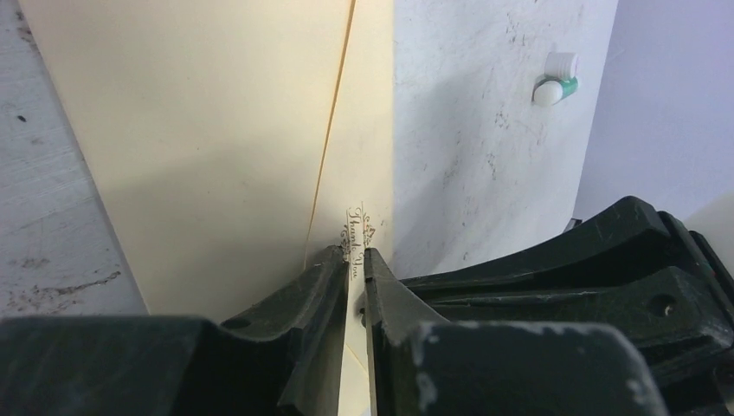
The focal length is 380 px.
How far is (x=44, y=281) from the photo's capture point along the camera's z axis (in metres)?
0.08

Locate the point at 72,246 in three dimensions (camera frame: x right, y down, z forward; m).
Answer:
(-0.065, 0.008, 0.082)

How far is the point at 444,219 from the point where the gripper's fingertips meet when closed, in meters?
0.10

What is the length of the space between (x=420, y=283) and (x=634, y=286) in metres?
0.08

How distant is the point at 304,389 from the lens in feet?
0.23

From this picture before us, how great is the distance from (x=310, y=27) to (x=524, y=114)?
233mm

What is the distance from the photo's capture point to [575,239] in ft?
0.50

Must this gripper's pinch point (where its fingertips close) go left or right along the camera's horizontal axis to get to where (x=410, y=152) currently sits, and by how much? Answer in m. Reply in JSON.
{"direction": "right", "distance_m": 0.027}

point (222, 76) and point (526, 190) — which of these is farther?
point (526, 190)

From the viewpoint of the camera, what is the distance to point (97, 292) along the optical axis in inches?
3.49

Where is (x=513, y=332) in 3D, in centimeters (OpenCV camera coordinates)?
(1.3, 1.1, 3.3)

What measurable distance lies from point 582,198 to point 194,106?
70.1cm

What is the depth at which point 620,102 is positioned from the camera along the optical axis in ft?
1.82

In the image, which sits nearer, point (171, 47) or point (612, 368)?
point (612, 368)

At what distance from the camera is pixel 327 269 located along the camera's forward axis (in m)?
0.12

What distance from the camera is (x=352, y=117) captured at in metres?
0.14

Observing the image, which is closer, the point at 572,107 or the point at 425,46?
the point at 425,46

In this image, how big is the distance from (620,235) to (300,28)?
0.444 feet

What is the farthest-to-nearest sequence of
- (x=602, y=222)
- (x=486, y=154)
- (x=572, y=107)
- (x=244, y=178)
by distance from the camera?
(x=572, y=107) → (x=486, y=154) → (x=602, y=222) → (x=244, y=178)

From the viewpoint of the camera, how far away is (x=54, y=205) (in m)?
0.08

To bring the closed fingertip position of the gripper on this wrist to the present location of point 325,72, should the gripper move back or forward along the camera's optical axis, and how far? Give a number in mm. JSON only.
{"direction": "back", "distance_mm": 24}

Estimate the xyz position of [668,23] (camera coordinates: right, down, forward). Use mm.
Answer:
(399, -247, 486)

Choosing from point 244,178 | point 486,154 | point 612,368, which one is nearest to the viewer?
point 612,368

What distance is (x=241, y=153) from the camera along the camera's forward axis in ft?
0.36

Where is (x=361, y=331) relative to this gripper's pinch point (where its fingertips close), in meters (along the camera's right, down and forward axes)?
(0.003, 0.043, 0.040)

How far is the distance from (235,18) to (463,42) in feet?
0.43

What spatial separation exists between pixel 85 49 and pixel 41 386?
0.07 meters
